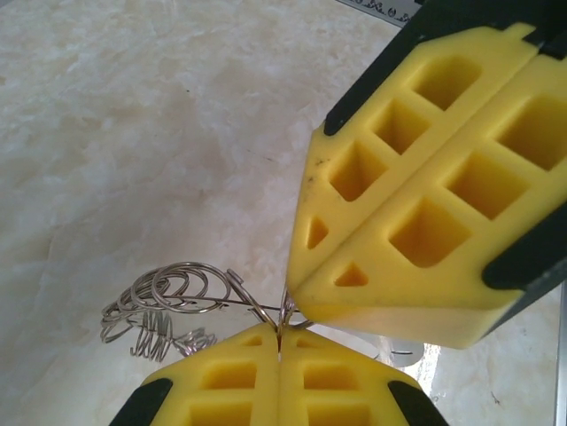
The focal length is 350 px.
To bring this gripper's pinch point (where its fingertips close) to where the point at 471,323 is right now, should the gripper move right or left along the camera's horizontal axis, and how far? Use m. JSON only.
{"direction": "right", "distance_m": 0.032}

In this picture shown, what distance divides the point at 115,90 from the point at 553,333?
1.661 ft

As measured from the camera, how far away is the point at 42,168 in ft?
1.086

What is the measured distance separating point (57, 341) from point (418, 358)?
0.962ft

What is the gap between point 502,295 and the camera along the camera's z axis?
0.168 ft

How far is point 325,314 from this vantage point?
72mm

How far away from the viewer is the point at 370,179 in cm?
7.4

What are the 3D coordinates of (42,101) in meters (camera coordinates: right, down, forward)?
(-0.249, -0.121, 0.365)

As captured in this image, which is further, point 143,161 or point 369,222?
point 143,161

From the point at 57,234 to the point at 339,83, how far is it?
35.2 cm

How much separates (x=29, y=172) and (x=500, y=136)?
1.258ft

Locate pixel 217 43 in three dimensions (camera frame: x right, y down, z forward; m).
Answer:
(-0.076, -0.220, 0.441)

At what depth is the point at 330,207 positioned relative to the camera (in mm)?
71

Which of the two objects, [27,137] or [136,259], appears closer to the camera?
[136,259]

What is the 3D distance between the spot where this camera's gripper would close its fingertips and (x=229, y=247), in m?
0.230

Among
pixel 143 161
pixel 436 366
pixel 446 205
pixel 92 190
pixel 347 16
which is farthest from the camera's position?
pixel 347 16

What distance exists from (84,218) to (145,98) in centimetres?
15.3

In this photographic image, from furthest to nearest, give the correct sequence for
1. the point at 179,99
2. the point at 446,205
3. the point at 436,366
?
the point at 179,99
the point at 436,366
the point at 446,205

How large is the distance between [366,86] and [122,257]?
282 millimetres

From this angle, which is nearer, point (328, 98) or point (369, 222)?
point (369, 222)

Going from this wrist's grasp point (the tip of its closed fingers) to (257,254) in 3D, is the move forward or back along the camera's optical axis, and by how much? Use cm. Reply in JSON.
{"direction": "forward", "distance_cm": 22.6}

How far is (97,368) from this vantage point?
26.2cm

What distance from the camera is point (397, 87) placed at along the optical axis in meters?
0.070

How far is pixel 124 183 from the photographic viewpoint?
335mm

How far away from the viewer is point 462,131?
0.061 m

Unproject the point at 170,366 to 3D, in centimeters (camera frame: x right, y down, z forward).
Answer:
(-2.1, 3.0, 6.9)

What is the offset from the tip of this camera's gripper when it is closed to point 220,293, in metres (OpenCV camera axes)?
(-0.052, 0.034, 0.216)
